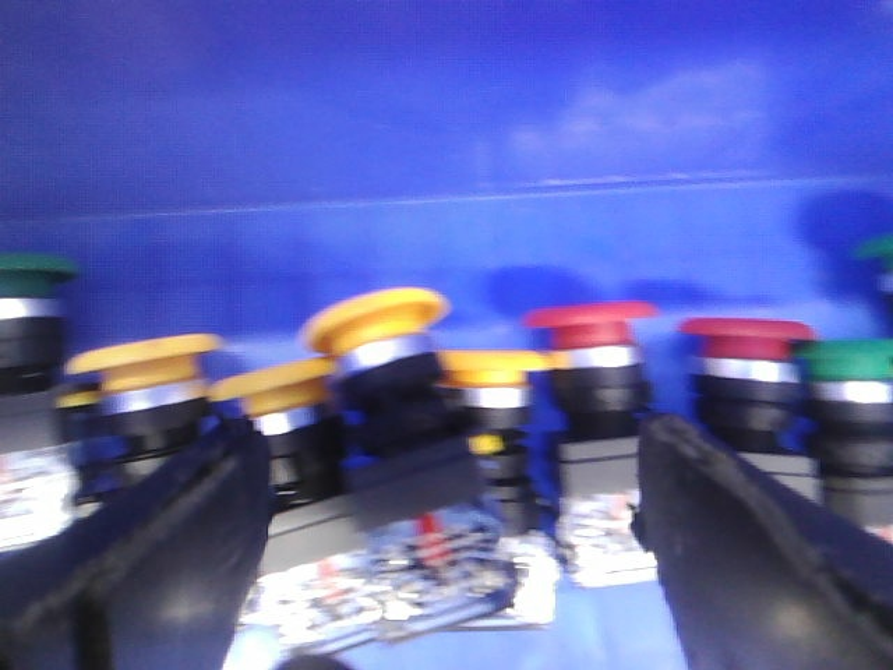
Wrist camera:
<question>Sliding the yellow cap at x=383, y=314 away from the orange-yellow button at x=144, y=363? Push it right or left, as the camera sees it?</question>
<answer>Right</answer>
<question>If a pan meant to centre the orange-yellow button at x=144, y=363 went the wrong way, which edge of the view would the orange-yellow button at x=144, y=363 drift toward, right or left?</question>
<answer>Left</answer>
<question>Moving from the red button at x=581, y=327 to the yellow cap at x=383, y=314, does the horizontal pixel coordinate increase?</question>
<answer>No</answer>
